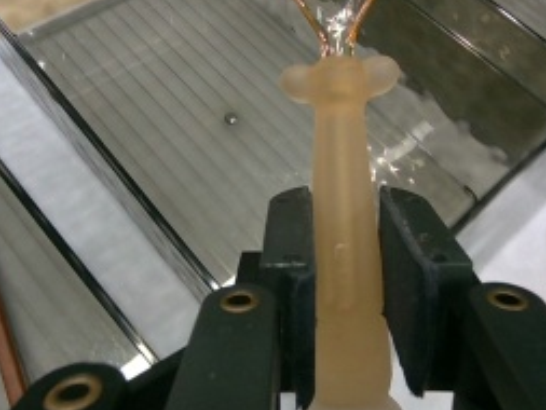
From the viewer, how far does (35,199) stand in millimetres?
240

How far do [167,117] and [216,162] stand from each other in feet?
0.135

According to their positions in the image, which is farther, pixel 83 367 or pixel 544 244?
pixel 544 244

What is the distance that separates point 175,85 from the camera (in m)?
0.277

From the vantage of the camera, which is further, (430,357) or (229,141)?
(229,141)

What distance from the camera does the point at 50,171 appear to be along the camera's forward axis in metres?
0.248

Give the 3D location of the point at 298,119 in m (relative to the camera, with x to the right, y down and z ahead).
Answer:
(0.016, -0.049, 0.270)

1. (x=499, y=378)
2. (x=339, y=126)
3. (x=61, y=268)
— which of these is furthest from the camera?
(x=61, y=268)

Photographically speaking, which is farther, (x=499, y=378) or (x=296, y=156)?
(x=296, y=156)

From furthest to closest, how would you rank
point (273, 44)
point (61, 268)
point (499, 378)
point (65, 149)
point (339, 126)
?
point (273, 44) > point (65, 149) > point (61, 268) > point (339, 126) > point (499, 378)

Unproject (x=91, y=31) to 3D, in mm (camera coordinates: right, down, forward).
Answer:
(-110, -107, 293)

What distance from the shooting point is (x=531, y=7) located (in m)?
0.325

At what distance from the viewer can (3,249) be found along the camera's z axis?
22.7 cm

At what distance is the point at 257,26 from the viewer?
0.995 ft

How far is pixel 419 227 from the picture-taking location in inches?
3.08

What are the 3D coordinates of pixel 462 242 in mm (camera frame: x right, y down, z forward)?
(101, 20, 241)

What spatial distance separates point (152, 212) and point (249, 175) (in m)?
0.098

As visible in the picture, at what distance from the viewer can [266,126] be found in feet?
0.875

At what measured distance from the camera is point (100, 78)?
27.7cm

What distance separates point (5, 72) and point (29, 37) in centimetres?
2.8

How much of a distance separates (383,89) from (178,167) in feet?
0.564

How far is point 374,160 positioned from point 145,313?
0.143m

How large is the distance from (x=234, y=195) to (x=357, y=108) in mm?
159
